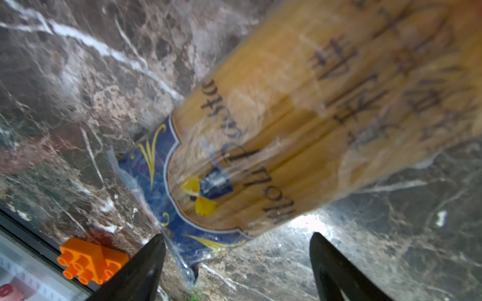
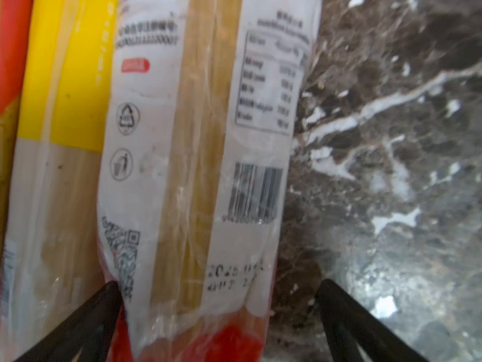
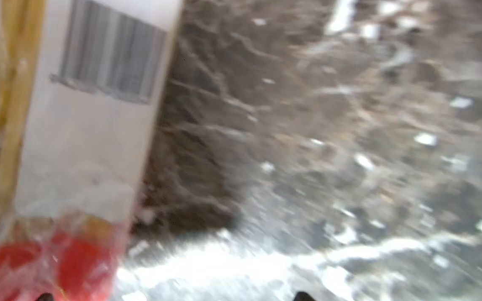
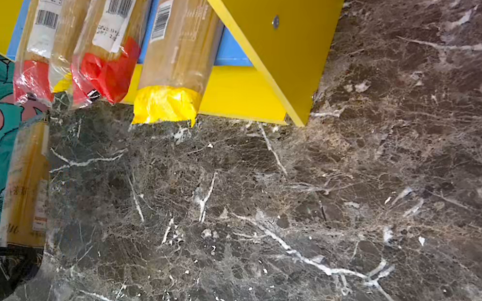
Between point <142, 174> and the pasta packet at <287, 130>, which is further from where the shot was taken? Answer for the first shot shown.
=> point <142, 174>
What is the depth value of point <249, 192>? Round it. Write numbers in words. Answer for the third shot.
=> twelve centimetres
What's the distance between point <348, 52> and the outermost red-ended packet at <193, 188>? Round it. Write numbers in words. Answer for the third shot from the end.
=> nine centimetres
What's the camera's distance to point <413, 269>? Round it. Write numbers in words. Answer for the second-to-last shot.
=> sixteen centimetres
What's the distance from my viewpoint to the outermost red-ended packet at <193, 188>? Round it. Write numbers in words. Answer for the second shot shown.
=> seven centimetres
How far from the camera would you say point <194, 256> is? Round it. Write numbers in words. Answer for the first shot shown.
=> nine centimetres
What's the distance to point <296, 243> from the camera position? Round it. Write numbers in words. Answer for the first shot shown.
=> eleven centimetres
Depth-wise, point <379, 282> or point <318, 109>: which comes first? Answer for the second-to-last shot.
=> point <318, 109>
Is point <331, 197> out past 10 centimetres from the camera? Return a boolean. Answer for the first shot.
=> false
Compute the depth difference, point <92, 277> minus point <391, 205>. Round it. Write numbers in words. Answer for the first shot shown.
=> six centimetres
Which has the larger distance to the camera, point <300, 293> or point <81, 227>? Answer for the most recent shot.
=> point <81, 227>
